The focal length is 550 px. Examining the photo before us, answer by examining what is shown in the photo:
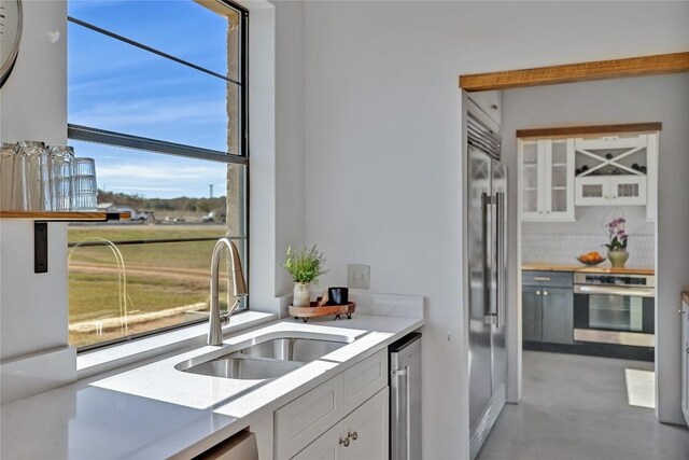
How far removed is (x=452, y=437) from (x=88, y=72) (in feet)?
7.42

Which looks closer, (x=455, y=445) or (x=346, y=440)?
(x=346, y=440)

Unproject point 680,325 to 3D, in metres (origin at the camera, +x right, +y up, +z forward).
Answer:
(2.19, -0.62, 3.57)

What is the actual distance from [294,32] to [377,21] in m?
0.44

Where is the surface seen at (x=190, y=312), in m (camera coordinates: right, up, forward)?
(-0.67, -0.36, 2.39)

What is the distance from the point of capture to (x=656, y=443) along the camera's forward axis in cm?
338

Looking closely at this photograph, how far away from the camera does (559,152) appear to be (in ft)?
18.9

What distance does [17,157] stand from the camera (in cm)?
142

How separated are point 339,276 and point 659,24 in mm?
1859

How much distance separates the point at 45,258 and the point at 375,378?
50.2 inches

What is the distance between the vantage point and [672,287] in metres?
3.60

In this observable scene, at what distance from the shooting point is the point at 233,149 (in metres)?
2.71

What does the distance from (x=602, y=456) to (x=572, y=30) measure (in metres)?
2.39

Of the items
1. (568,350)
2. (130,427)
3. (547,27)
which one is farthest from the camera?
(568,350)

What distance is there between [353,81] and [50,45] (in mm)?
1571

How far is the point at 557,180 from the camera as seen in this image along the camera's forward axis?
5.81 m

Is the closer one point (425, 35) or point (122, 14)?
point (122, 14)

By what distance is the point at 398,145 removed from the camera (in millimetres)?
2779

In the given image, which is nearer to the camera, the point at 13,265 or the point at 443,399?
the point at 13,265

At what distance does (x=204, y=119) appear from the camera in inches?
97.2

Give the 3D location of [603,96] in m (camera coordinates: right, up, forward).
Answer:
(1.83, 0.94, 3.88)

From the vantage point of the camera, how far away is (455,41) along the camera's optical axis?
2654 millimetres

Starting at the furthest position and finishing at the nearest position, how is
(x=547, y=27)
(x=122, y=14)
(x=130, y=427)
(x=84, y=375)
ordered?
1. (x=547, y=27)
2. (x=122, y=14)
3. (x=84, y=375)
4. (x=130, y=427)
